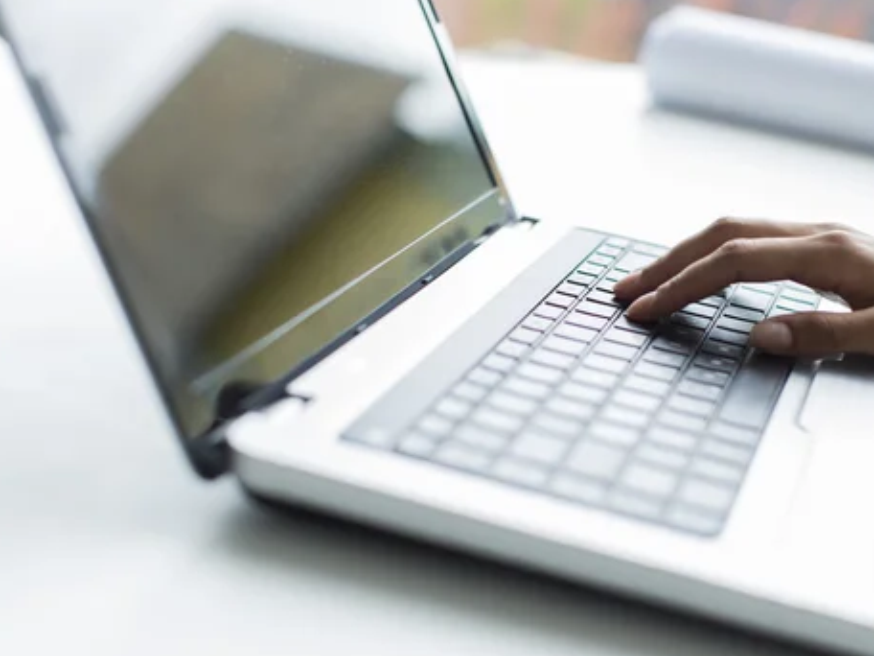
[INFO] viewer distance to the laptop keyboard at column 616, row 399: 76.3 cm
